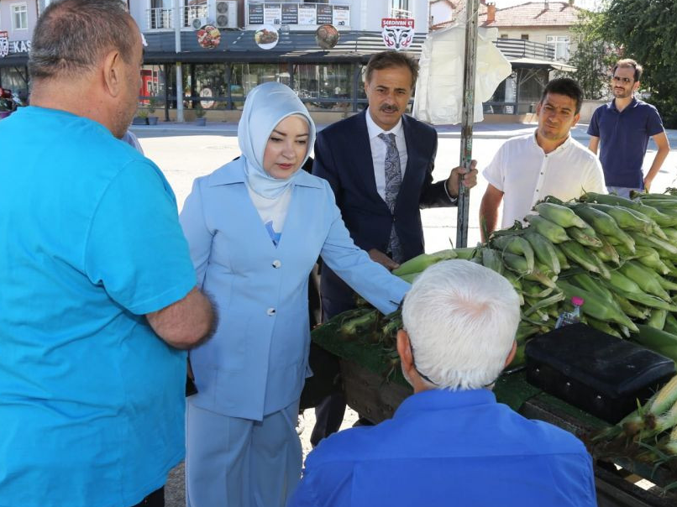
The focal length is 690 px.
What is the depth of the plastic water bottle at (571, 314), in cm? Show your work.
Edges: (580, 296), (559, 327)
Actual size ≈ 14.2 cm
Size in the image = √((580 - 559)² + (327 - 296)²) = 37 px
Depth = focal length × actual size / size in the image = 690 × 14.2 / 37 = 264.8 cm
